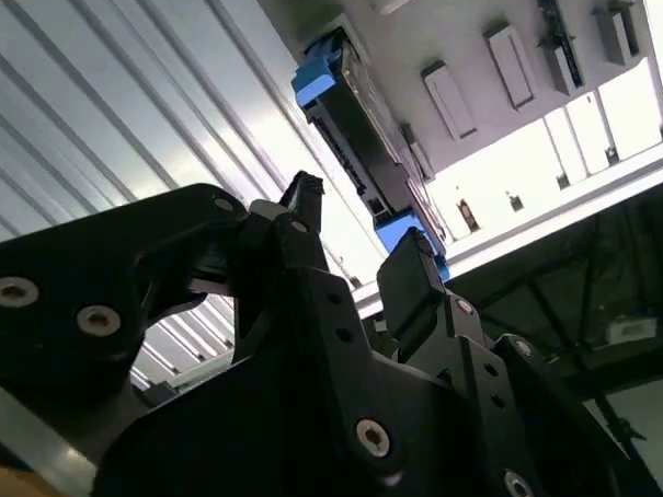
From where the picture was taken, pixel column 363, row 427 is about 0.067 m away.
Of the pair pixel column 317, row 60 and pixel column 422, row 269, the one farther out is pixel column 317, row 60.
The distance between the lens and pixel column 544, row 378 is 0.106 m.
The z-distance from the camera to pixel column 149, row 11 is 0.295 m.
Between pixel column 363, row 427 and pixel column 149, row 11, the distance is 0.325 m.
